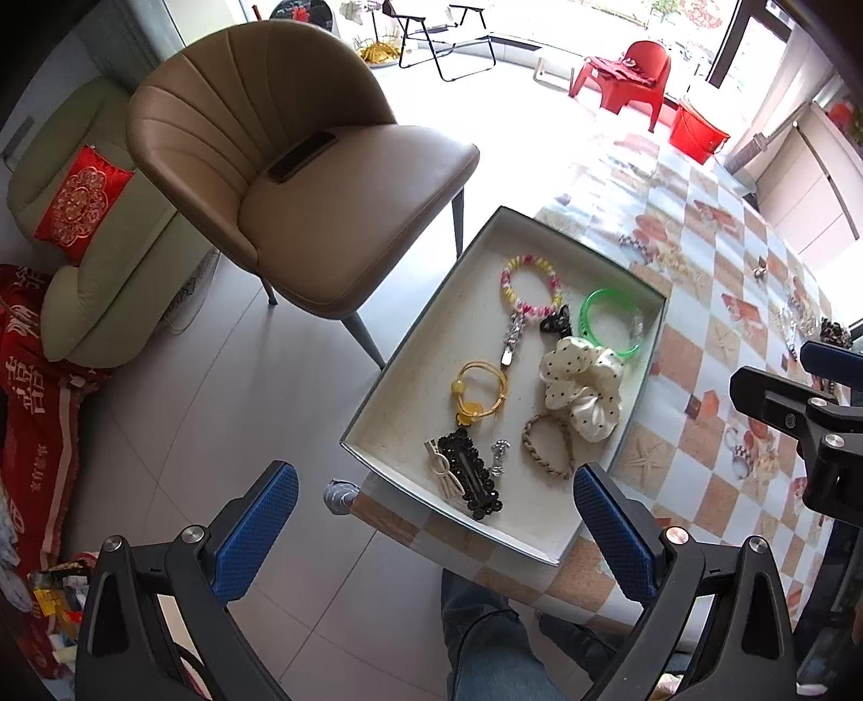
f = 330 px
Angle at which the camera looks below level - 71°
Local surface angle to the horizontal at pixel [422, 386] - 2°
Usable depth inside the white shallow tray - 0.9 in
